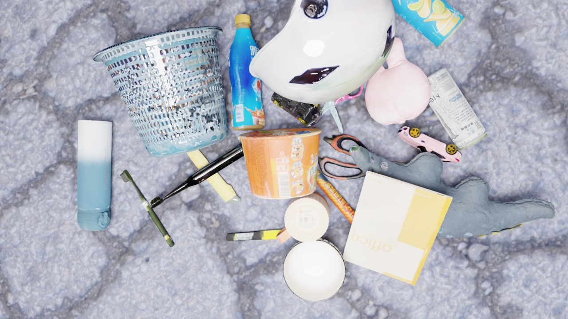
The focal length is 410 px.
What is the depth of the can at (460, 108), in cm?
74.7
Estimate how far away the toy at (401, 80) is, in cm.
74.9
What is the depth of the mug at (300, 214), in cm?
75.6
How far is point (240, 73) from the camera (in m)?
0.750
